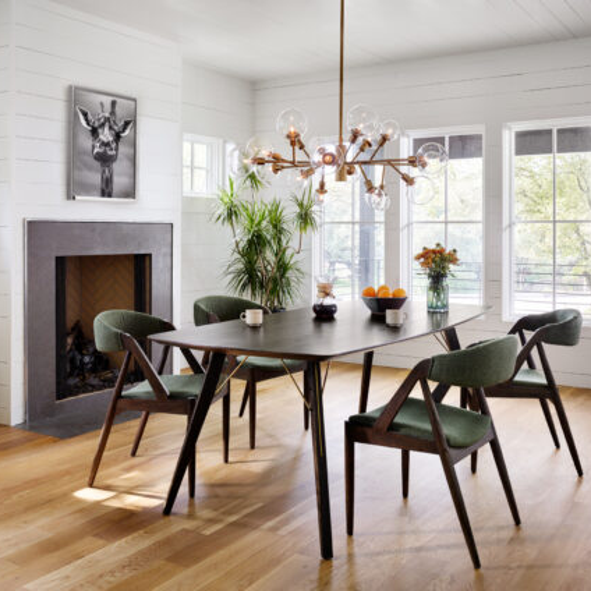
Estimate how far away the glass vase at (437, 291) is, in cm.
440.6
